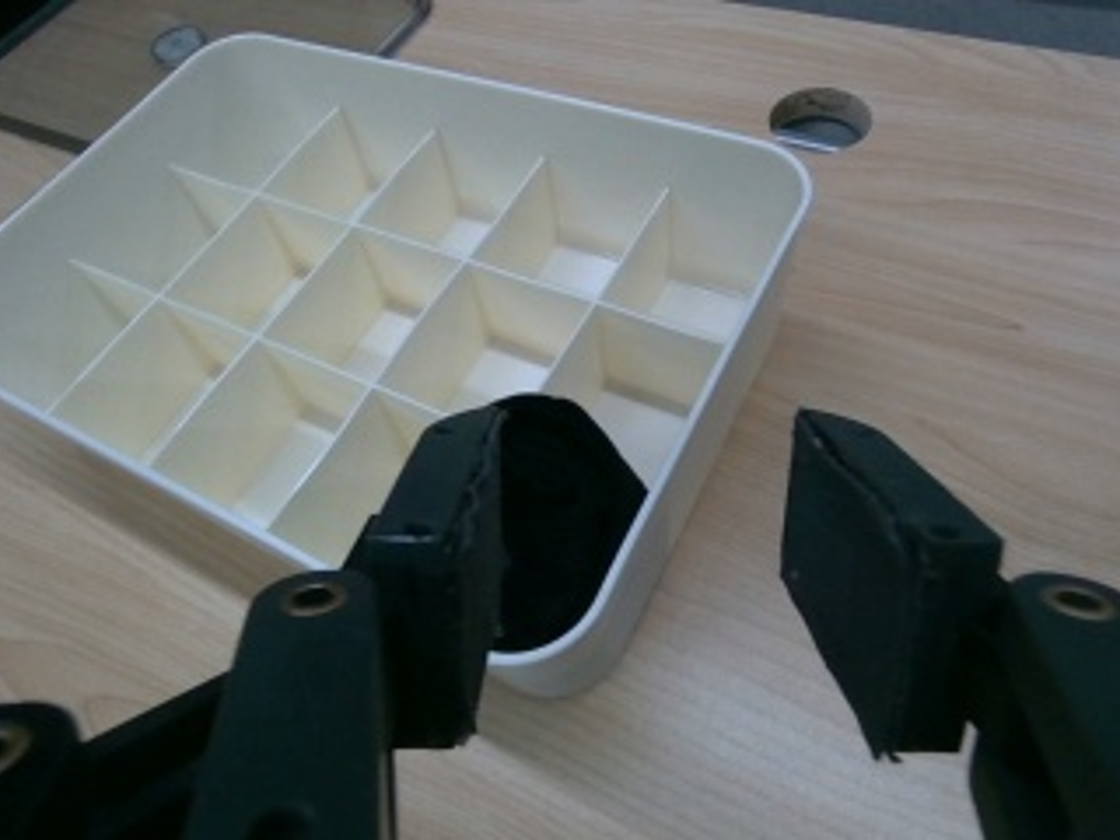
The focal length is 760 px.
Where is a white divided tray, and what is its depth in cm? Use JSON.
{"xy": [355, 243], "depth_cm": 31.7}
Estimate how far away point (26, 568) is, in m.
0.309
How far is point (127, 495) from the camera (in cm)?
32.1
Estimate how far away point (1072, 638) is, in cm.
6.2
